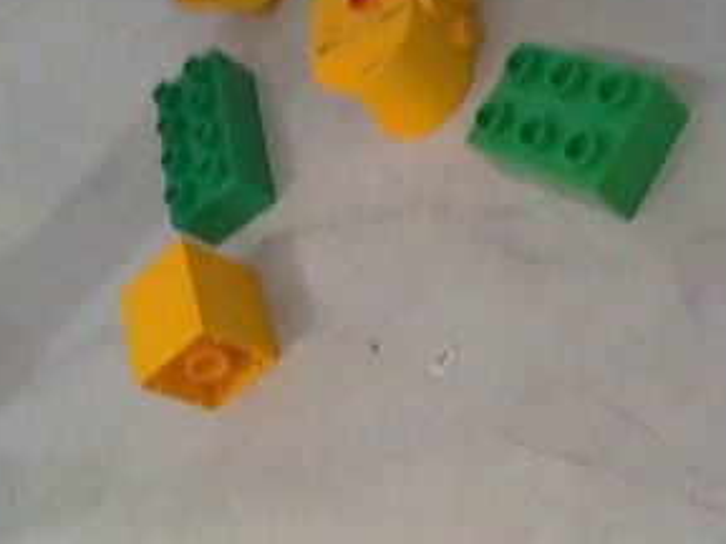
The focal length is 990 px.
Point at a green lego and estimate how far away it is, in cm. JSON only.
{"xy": [581, 124], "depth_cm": 24.6}
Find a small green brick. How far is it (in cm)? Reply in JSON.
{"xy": [213, 137], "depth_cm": 33.3}
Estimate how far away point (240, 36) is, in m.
0.377
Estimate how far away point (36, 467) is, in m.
0.373
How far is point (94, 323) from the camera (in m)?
0.378
